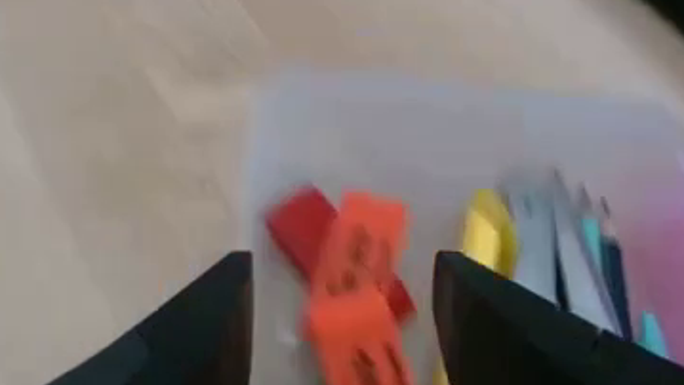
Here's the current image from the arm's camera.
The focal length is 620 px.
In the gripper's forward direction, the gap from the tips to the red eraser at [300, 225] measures 71 millimetres.
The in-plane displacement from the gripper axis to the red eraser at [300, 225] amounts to 6 millimetres left and 25 millimetres down.
